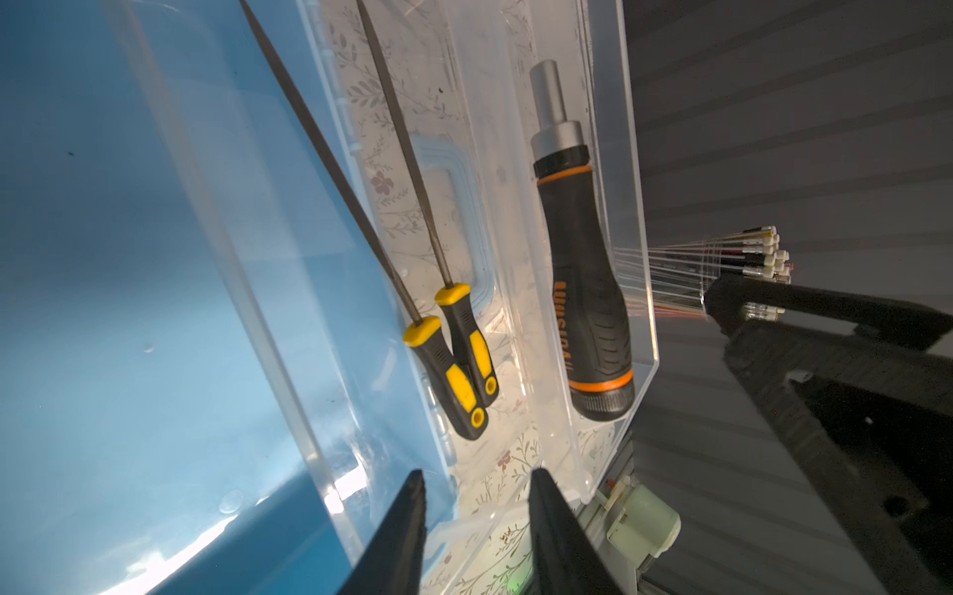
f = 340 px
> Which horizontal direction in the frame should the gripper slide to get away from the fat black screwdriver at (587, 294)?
Left
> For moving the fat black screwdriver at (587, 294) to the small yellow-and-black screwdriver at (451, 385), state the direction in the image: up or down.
Down
